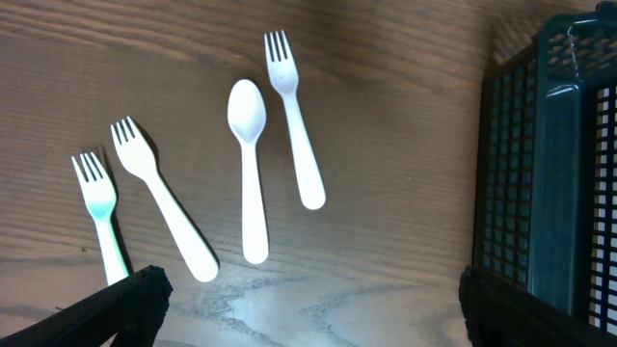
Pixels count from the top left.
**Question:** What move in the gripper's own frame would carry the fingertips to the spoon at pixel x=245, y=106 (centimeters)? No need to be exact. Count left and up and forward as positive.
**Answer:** 6, 0, 20

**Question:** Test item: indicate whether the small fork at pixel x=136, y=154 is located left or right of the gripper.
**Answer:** left

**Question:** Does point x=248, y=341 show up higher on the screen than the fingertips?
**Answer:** no

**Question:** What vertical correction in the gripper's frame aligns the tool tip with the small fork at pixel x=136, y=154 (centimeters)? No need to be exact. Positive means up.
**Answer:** -3

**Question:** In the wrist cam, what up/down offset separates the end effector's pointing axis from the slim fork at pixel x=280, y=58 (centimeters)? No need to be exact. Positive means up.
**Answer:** 4

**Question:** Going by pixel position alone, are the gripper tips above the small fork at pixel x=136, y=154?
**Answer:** no

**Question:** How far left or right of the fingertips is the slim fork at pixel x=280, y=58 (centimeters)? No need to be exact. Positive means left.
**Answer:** 3

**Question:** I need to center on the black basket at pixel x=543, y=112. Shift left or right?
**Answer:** right

